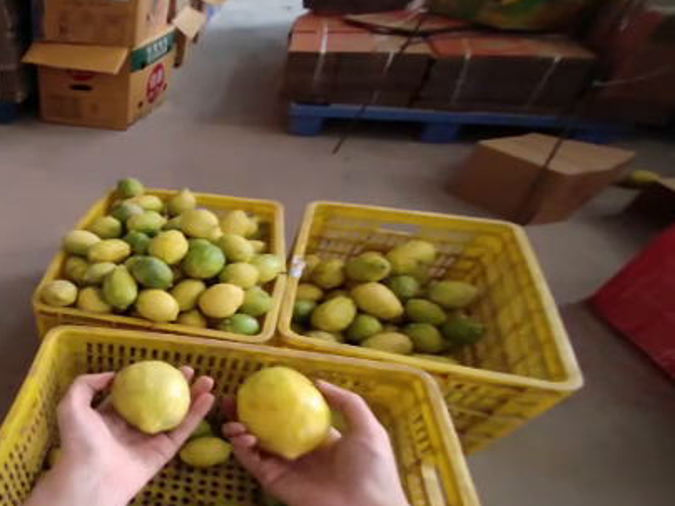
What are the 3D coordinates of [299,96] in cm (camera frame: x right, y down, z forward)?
(-14.5, -69.5, 201.5)

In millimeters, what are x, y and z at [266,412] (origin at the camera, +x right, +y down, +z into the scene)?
(-41, 139, 355)

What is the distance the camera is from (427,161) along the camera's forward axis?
2.159m

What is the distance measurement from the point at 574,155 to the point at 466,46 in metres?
0.599

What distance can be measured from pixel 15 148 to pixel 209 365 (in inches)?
58.39

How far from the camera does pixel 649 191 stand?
7.184 feet

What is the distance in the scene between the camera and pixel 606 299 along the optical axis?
153.8cm

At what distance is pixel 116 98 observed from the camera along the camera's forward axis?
1802mm

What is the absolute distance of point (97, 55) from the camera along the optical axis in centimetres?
167.7

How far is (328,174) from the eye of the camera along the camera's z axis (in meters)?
1.834

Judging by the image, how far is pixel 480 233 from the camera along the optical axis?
1.237 meters

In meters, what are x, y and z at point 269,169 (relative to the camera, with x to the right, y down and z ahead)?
(-0.205, -0.340, 1.755)

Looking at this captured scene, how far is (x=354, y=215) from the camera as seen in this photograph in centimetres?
118.9

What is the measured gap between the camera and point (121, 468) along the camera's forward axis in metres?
0.290
